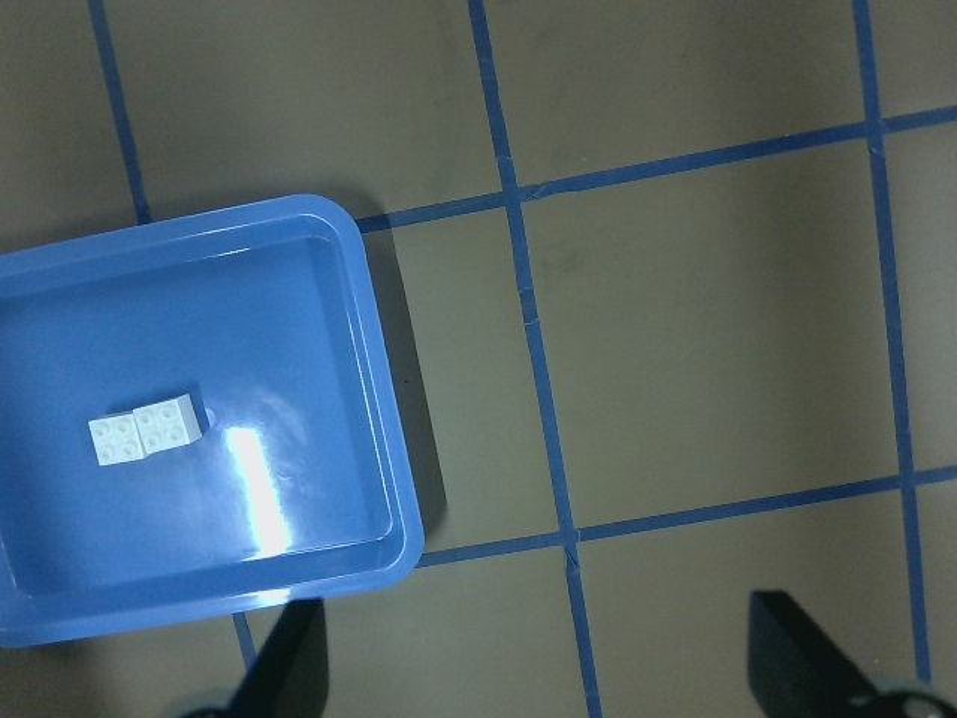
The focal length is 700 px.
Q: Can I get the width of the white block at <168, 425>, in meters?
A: about 0.037 m
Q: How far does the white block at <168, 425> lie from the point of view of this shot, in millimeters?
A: about 468 mm
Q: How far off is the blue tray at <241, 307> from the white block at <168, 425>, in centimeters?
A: about 9.3 cm
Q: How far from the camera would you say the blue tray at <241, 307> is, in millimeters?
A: about 474 mm
